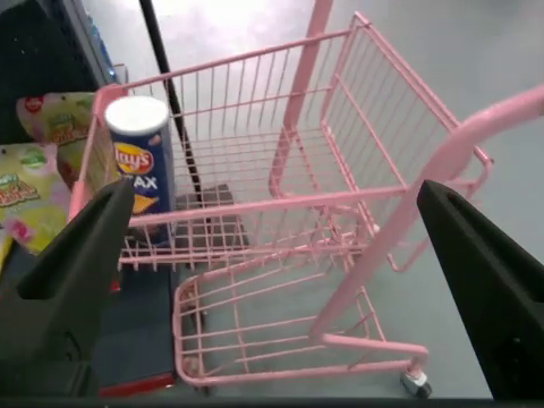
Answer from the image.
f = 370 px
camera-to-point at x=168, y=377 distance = 88.6 cm
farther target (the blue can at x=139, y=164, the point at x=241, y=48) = the point at x=241, y=48
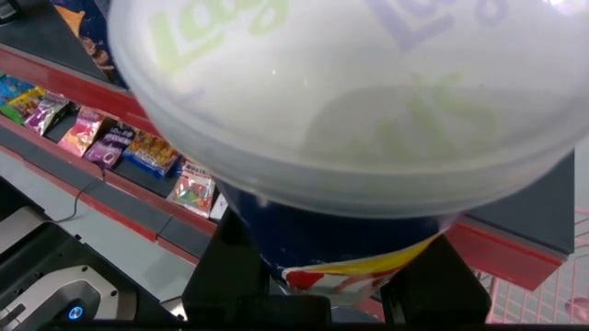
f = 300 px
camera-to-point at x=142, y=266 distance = 114.2 cm
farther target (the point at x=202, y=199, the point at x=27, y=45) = the point at x=202, y=199
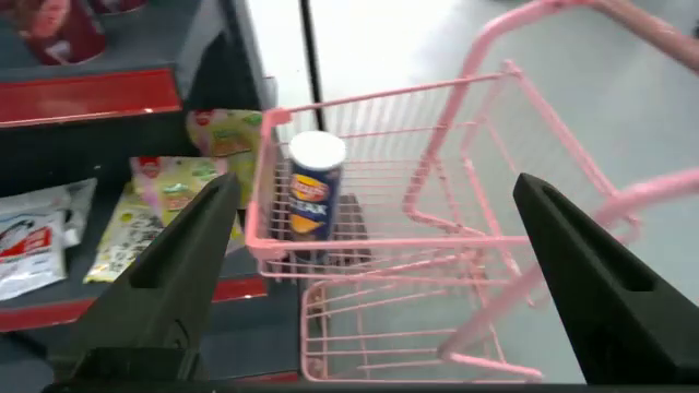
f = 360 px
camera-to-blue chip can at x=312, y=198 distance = 46.1 cm
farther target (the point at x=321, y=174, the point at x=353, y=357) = the point at x=353, y=357
